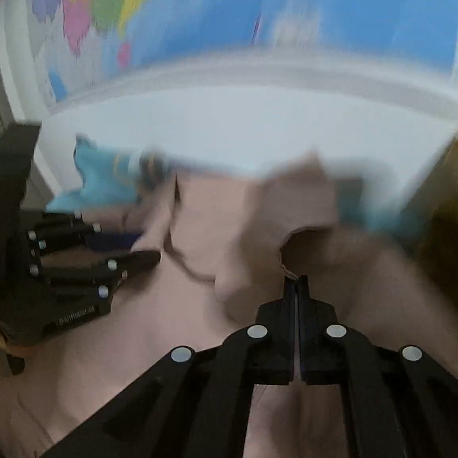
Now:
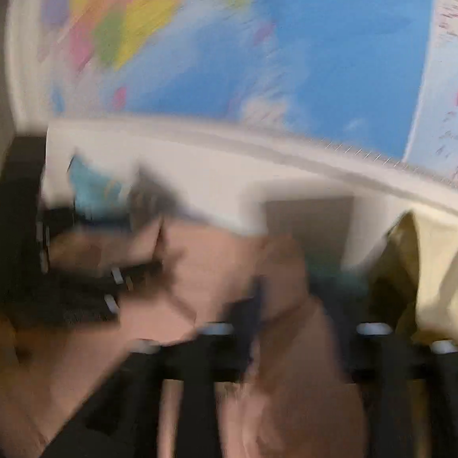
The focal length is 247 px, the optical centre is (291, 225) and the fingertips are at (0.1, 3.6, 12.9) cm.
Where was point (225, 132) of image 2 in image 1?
[250, 61]
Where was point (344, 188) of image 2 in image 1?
[388, 109]
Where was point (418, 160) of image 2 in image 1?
out of view
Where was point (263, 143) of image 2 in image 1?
[296, 66]
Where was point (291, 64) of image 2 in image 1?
out of view
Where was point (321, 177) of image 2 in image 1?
[363, 100]
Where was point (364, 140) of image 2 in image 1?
[407, 50]
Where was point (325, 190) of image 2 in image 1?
[367, 114]
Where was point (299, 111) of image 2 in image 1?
[335, 23]
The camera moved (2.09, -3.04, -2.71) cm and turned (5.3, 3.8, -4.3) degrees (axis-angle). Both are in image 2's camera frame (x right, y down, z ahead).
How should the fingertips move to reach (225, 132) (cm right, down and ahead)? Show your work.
In image 1: (250, 61)
Lens distortion: too large to triangulate
Depth ≈ 17.8 cm
Right of the camera ≈ -5.1 cm
Down from the camera ≈ -7.3 cm
Offset = (right, down, depth) - fingertips = (-5.1, -7.3, 17.8) - (0.1, 3.6, 12.9) = (-5.2, -10.9, 4.9) cm
Between the fingers? no
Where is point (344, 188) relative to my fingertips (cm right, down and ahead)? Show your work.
In image 1: (388, 109)
Lens distortion: too large to triangulate
Depth ≈ 16.5 cm
Right of the camera = (x - centre x) × depth / focal length = (344 - 291) × 16.5 / 247 = 3.5 cm
Down from the camera = (y - centre y) × depth / focal length = (188 - 225) × 16.5 / 247 = -2.5 cm
Offset = (right, down, depth) - fingertips = (3.5, -2.5, 16.5) - (0.1, 3.6, 12.9) = (3.4, -6.1, 3.6) cm
Between the fingers? no
